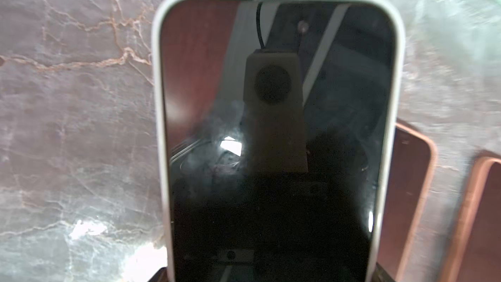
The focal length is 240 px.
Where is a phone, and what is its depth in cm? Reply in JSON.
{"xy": [252, 119], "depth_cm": 7.3}
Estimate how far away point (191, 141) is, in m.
0.07
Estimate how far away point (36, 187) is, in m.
0.12
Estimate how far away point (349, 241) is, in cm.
8.1
